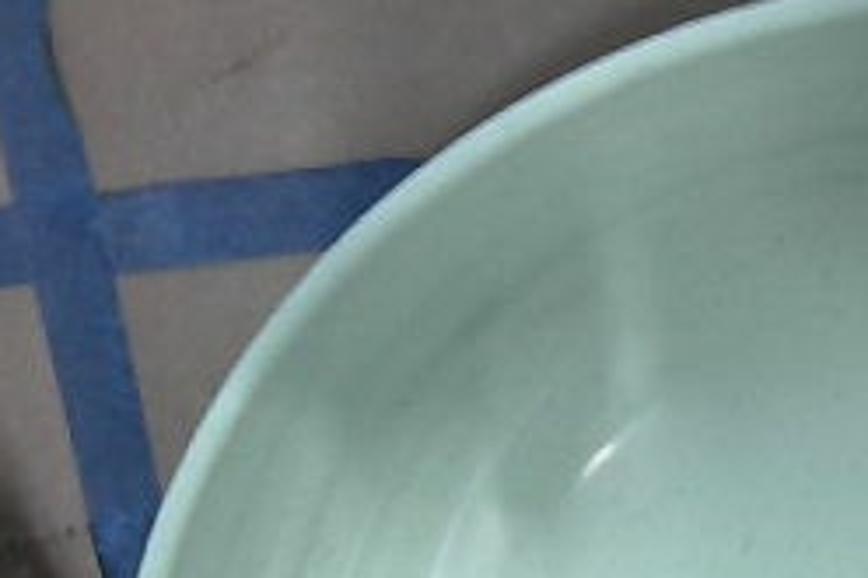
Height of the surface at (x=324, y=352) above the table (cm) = 2.2
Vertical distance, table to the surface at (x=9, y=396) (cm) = 0.0
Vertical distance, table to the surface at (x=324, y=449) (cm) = 1.6
